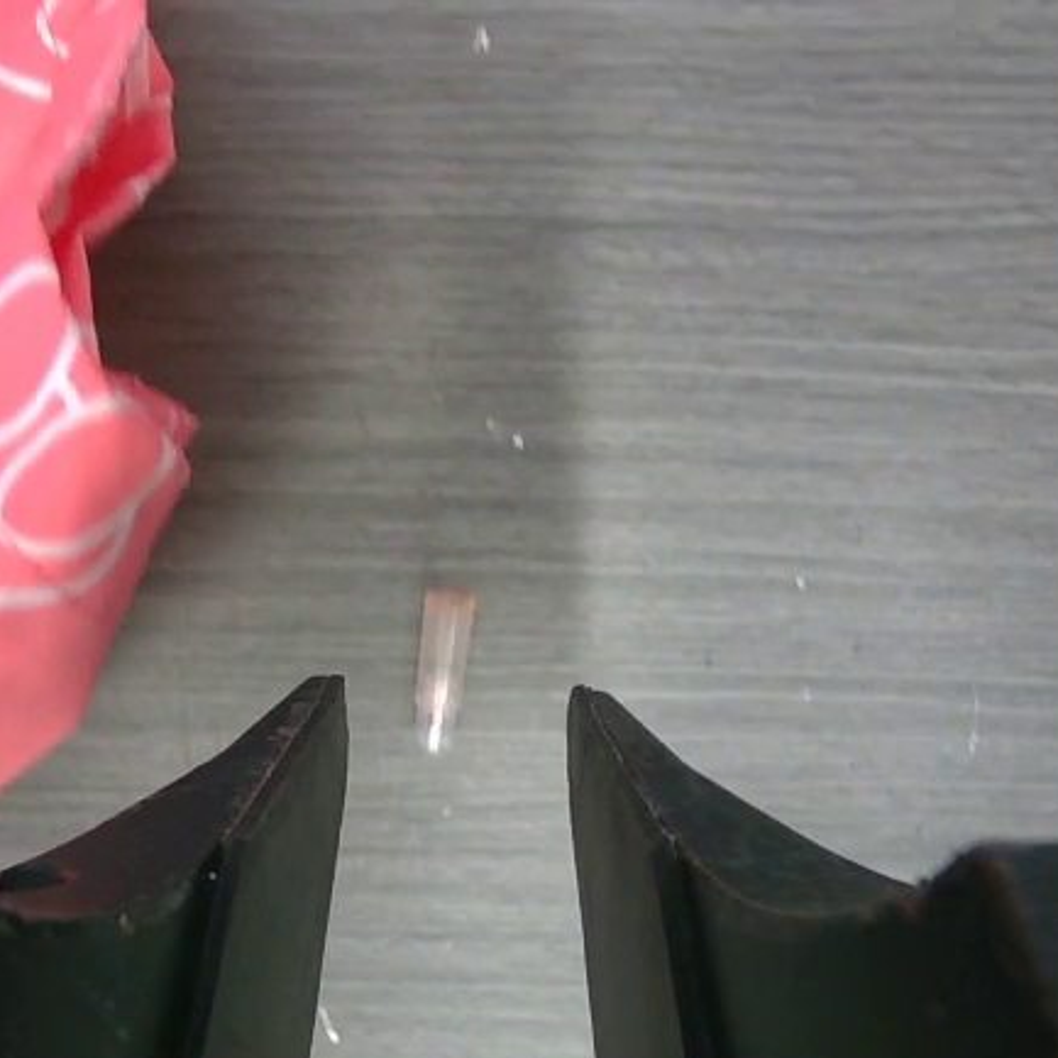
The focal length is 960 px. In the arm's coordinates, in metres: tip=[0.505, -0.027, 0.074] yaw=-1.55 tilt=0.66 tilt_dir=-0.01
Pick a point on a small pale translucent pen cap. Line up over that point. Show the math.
Small pale translucent pen cap: pixel (448, 609)
Spot straight below the gripper: (451, 621)
Gap right in the picture ≈ -0.001 m
Gap up in the picture ≈ 0.003 m
Picture right, in the arm's axes = (cos(yaw), sin(yaw)) = (cos(-1.55), sin(-1.55)) = (0.021, -1.000)
Picture up, in the arm's axes = (-sin(yaw), cos(yaw)) = (1.000, 0.021)
Move = gap right × picture right + gap up × picture up = -0.001 × (0.021, -1.000) + 0.003 × (1.000, 0.021) = (0.003, 0.001) m
Target = tip + move = (0.505, -0.027) + (0.003, 0.001) = (0.508, -0.026) m
Length of the move = √(0.003² + 0.001²) = 0.003 m
Already lined up (within 0.02 m)? 0.003 < 0.02, so yes
